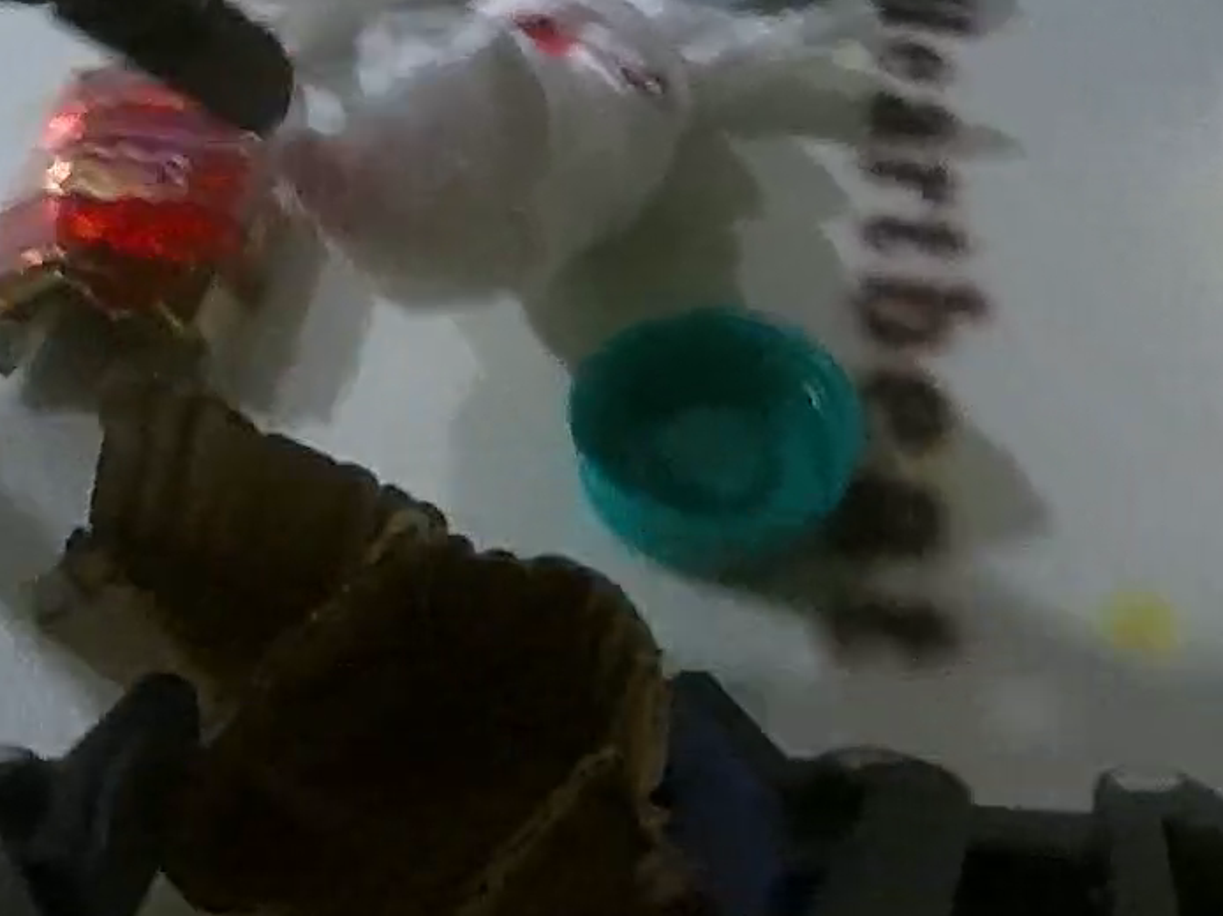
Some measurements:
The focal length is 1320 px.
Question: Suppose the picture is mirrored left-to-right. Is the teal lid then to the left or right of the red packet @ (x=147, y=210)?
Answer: Left

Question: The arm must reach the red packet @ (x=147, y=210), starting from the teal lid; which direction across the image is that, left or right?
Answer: Left

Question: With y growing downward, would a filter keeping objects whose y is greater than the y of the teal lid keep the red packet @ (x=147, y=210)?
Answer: No

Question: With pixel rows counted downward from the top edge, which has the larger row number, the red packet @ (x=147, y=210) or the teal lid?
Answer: The teal lid

